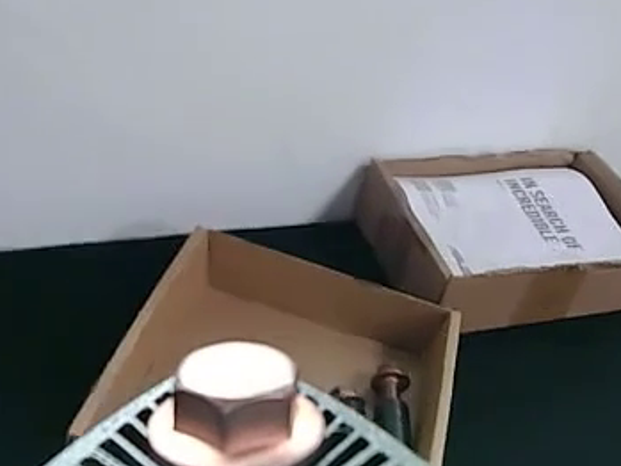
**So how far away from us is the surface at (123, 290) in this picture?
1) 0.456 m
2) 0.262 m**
1)

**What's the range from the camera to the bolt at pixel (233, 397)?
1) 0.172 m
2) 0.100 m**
2)

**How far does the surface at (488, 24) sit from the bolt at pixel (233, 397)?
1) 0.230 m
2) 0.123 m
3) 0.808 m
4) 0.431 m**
4)

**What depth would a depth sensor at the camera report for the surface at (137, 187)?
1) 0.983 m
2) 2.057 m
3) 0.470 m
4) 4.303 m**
3)

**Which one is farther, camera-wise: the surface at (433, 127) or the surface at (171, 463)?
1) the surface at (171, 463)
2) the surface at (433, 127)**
2)

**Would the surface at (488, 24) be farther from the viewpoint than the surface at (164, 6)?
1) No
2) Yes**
2)

